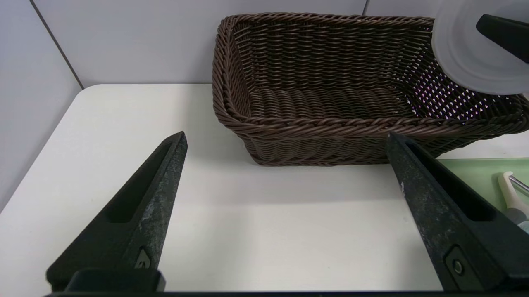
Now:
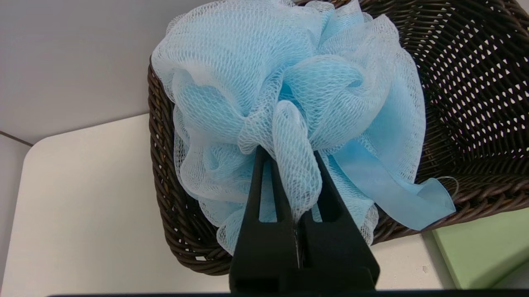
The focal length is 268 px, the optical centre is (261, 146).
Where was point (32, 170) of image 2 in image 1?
[80, 103]
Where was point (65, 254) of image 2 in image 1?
[91, 163]
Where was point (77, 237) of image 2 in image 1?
[106, 153]
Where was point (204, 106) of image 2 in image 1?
out of view
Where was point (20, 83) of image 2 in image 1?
[114, 25]
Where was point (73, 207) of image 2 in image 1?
[108, 132]
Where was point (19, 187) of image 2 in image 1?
[65, 112]
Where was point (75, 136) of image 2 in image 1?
[124, 88]
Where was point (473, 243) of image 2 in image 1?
hidden
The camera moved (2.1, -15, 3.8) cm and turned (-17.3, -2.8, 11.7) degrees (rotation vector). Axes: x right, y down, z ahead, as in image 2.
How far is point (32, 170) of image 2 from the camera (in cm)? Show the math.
In image 1: (80, 103)
Lens distortion: small
Corrected for the turn = (80, 103) rotated by (17.3, 2.8, -11.7) degrees = (72, 57)
Parallax in y = 57 − 170 = -113 px
Pixels from centre = 57 − 146 = -89 px
Depth = (focal length × move down − pixels from centre × move ahead) / parallax = (268 × (-15) − (-89) × 3.8) / (-113) = (-4020 − (-338.2)) / (-113) = -3681.8 / (-113) = 32.6 cm
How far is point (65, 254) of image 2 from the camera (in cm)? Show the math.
In image 1: (91, 163)
Lens distortion: small
Corrected for the turn = (91, 163) rotated by (17.3, 2.8, -11.7) degrees = (106, 115)
Parallax in y = 115 − 254 = -139 px
Pixels from centre = 115 − 146 = -31 px
Depth = (focal length × move down − pixels from centre × move ahead) / parallax = (268 × (-15) − (-31) × 3.8) / (-139) = (-4020 − (-117.8)) / (-139) = -3902.2 / (-139) = 28.1 cm
